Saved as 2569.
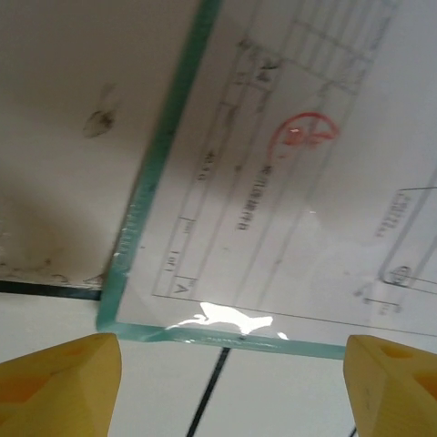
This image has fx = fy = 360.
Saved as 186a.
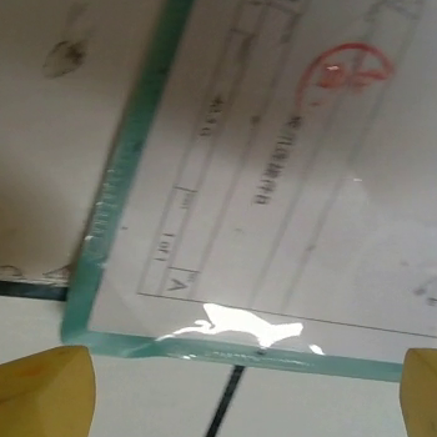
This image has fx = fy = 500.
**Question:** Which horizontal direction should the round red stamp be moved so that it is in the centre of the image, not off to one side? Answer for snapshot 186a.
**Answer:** Left.

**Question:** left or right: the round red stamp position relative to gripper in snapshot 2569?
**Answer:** Right.

